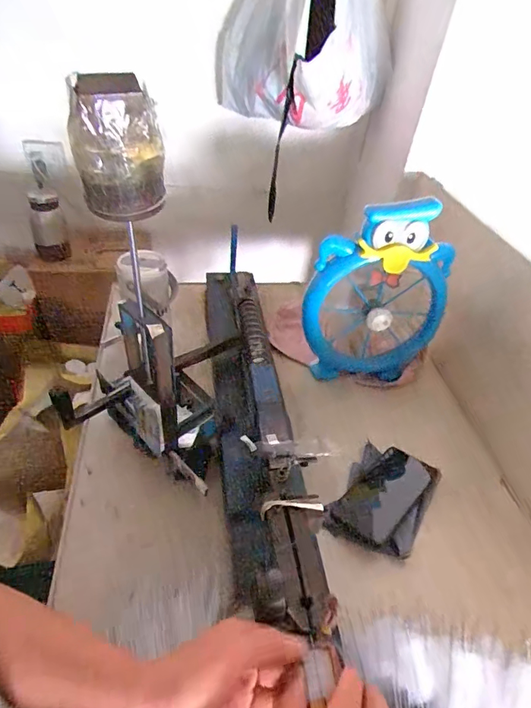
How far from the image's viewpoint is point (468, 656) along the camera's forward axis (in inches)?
13.64

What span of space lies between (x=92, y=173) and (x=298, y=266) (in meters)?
1.181

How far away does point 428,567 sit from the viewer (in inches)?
25.16

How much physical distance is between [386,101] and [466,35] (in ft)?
0.771

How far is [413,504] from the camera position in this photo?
57.4cm

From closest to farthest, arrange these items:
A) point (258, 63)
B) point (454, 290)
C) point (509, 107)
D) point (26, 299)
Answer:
point (454, 290), point (258, 63), point (509, 107), point (26, 299)

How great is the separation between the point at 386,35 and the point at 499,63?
22.9 centimetres

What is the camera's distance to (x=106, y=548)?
0.553 meters

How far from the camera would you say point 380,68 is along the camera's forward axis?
93.9cm

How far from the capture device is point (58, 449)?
0.714m

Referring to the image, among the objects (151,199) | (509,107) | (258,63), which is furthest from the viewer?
(509,107)

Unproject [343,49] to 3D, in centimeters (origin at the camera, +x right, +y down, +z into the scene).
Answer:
(13.4, -52.7, 75.6)

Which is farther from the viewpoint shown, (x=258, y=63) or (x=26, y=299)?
(x=26, y=299)

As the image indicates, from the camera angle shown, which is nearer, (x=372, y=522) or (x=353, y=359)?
(x=372, y=522)

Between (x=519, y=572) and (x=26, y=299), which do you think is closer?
(x=519, y=572)

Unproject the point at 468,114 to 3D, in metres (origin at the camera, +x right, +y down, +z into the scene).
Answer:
(0.425, -0.502, 0.916)

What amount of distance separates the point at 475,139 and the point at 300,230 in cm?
51.7

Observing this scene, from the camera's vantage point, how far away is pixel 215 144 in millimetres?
1060

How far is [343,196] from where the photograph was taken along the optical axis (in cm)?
122.2

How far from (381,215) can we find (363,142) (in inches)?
22.66

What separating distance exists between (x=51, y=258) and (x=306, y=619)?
1.126 meters

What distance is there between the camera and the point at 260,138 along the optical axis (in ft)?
3.462

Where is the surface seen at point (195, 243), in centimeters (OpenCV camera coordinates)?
(-21.5, -33.6, 133.2)
